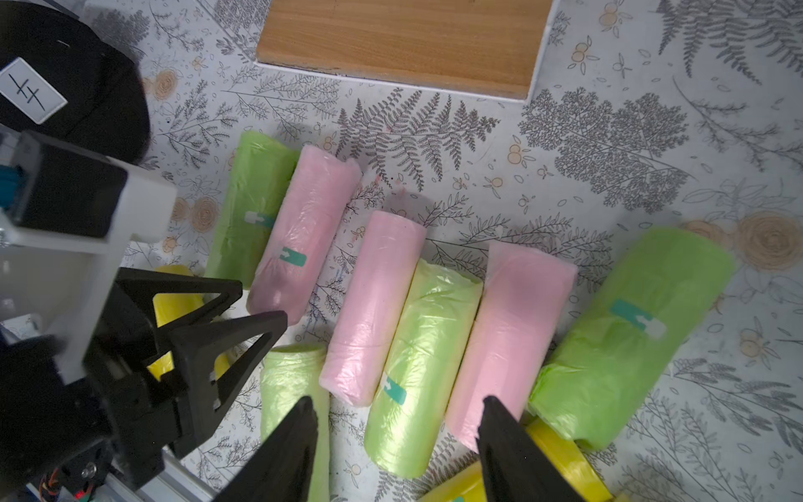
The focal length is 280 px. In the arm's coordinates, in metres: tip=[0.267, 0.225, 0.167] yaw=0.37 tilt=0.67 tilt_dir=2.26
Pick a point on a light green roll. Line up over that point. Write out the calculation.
Light green roll: at (424, 361)
Where the gripper would land: (436, 355)
Gap right in the image: about -0.008 m
Gap up in the image: about -0.004 m
Image right, in the arm's axes = (cos(yaw), sin(yaw)) = (cos(0.37), sin(0.37)) = (0.932, 0.362)
Image up, in the arm's axes = (-sin(yaw), cos(yaw)) = (-0.362, 0.932)
Move = gap right * image right + gap up * image up = -0.008 * (0.932, 0.362) + (-0.004) * (-0.362, 0.932) = (-0.006, -0.007) m
New position = tip + move = (0.267, 0.225) + (-0.006, -0.007) = (0.261, 0.218) m
Length of the move = sqrt((-0.006)^2 + (-0.007)^2) = 0.009 m
Already lined up (within 0.02 m)? 0.009 < 0.02, so yes
